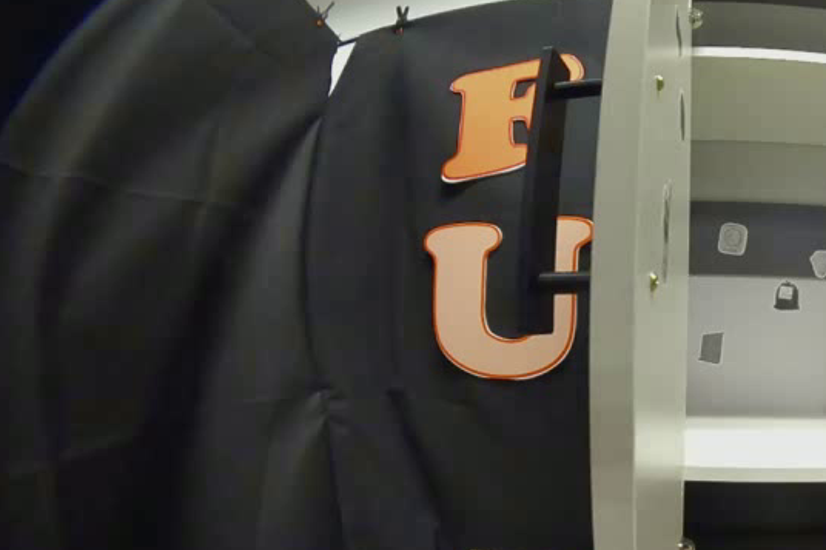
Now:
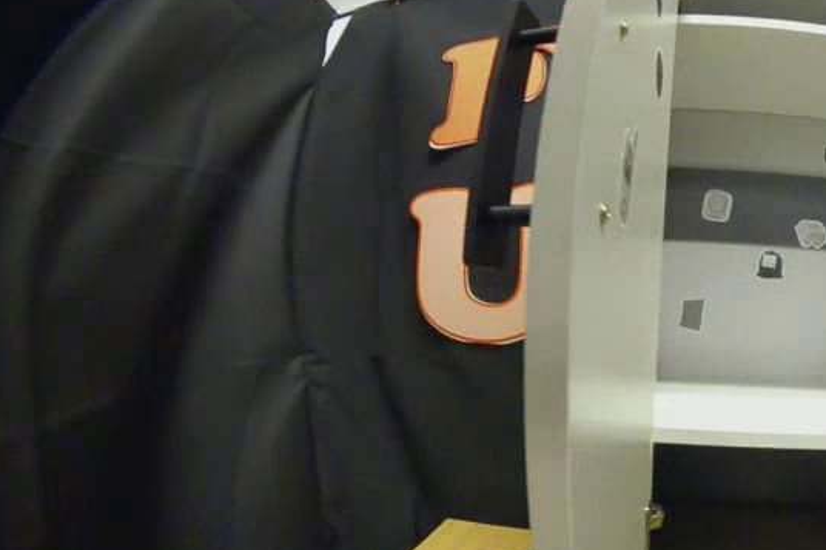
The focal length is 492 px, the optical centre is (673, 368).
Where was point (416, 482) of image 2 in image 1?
[437, 515]
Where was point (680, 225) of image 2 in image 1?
[698, 260]
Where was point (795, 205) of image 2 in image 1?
[810, 235]
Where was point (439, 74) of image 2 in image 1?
[448, 105]
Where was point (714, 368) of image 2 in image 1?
[738, 402]
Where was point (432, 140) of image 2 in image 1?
[444, 174]
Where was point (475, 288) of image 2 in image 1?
[492, 324]
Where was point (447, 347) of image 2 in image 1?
[466, 382]
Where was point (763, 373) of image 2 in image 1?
[783, 403]
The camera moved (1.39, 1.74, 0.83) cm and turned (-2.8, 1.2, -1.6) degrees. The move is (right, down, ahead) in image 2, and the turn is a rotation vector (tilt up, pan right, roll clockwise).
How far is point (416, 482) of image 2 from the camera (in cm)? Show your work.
Same point in image 1: (437, 515)
Lens distortion: too large to triangulate
Depth by eye ≈ 77.2 cm
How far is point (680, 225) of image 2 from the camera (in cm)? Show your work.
Same point in image 1: (698, 260)
Lens distortion: too large to triangulate
Depth by eye ≈ 59.8 cm
